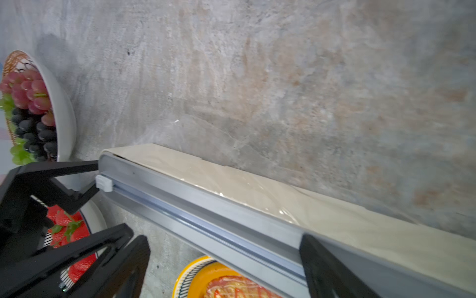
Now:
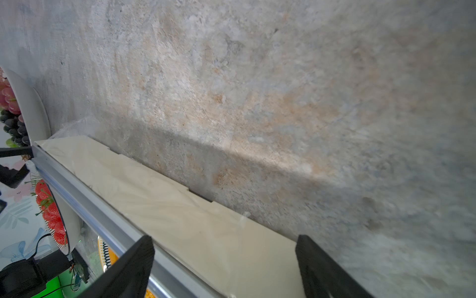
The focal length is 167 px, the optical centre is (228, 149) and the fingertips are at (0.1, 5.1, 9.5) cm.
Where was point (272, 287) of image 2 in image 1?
out of view
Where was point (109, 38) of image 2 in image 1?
[242, 21]
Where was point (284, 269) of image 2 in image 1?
out of view
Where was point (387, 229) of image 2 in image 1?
out of view
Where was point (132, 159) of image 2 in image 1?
[247, 172]
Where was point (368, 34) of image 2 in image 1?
out of view
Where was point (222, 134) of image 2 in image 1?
[451, 140]
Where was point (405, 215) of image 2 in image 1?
out of view
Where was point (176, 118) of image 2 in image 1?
[357, 120]
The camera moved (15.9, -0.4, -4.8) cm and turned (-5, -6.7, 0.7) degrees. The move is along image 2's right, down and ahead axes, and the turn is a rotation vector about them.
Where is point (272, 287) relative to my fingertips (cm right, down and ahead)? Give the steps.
In image 1: out of view, so can't triangulate
Estimated depth ≈ 8.8 cm
Right of the camera ≈ 2.4 cm
Down from the camera ≈ 6.9 cm
From the fingertips = (right, down, depth) - fingertips = (2.4, 6.9, 8.8) - (0.1, 5.1, 9.5) = (2.3, 1.8, -0.7) cm
Would the fingertips close on that exact spot? maybe
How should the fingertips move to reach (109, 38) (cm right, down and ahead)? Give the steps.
In image 1: (242, 21)
Lens distortion: small
With the camera's turn undone = (242, 21) rotated by (5, 6.7, -0.7) degrees = (262, -7)
Parallax in x = 262 - 109 = 153 px
Pixels from centre = 262 - 228 = 34 px
Depth = (focal length · move right - pixels from centre · move ahead) / parallax = (167 · 15.9 - 34 · (-4.8)) / 153 = (2655.3 - (-163.2)) / 153 = 2818.5 / 153 = 18.4 cm
Right of the camera ≈ -13.1 cm
Down from the camera ≈ -11.4 cm
From the fingertips = (right, down, depth) - fingertips = (-13.1, -11.4, 18.4) - (0.1, 5.1, 9.5) = (-13.2, -16.5, 8.9) cm
Would the fingertips close on that exact spot? no
